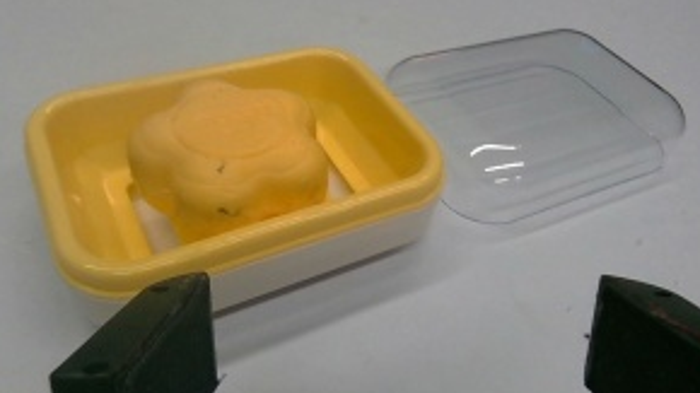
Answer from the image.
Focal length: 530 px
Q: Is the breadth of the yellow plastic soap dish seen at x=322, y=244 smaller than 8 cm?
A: no
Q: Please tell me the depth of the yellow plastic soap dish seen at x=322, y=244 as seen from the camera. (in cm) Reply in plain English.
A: About 16.7 cm from the camera.
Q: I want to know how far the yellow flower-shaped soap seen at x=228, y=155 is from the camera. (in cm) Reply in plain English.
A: The yellow flower-shaped soap seen at x=228, y=155 sits about 15.9 cm away.
